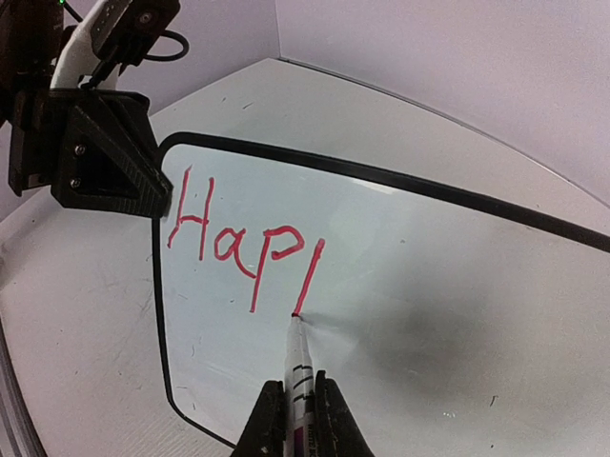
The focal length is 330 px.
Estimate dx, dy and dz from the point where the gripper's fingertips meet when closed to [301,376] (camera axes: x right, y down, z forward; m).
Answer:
(-0.001, -0.005, 0.003)

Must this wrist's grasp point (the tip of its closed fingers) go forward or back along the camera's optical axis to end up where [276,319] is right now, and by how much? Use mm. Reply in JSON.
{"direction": "forward", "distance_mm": 56}

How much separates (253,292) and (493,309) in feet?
0.34

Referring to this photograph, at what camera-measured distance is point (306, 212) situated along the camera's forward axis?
130 millimetres

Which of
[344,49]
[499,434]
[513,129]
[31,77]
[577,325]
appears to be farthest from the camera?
[344,49]

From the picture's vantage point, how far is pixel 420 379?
0.416ft

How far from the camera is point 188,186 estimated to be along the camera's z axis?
0.498 feet

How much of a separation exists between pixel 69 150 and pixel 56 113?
0.02 meters

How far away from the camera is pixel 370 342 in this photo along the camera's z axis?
133 mm

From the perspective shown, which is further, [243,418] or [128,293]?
[128,293]

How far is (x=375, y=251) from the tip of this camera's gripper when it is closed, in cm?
5.8

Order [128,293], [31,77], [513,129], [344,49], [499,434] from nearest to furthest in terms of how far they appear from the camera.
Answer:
[499,434], [31,77], [128,293], [513,129], [344,49]

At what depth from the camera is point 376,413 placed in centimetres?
14.0

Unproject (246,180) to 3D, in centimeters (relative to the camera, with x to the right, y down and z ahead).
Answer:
(-2.2, -2.1, 13.8)

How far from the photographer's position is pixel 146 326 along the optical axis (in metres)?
0.29

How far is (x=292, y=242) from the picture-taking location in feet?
0.45

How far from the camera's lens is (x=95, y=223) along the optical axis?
0.39m

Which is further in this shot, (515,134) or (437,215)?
(515,134)

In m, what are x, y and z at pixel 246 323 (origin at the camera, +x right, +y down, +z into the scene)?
(-0.026, 0.047, 0.158)

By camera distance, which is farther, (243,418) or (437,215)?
(243,418)

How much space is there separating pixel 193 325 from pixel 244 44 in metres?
0.68

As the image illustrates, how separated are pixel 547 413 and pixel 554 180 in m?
0.42

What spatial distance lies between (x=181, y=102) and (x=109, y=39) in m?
0.50

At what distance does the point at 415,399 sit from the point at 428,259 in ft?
0.23

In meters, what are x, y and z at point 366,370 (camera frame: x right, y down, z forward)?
(0.031, 0.064, 0.137)

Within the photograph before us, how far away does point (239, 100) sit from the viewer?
22.42 inches

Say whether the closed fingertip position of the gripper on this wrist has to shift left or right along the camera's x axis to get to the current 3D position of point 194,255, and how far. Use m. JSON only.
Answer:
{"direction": "left", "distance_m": 0.055}
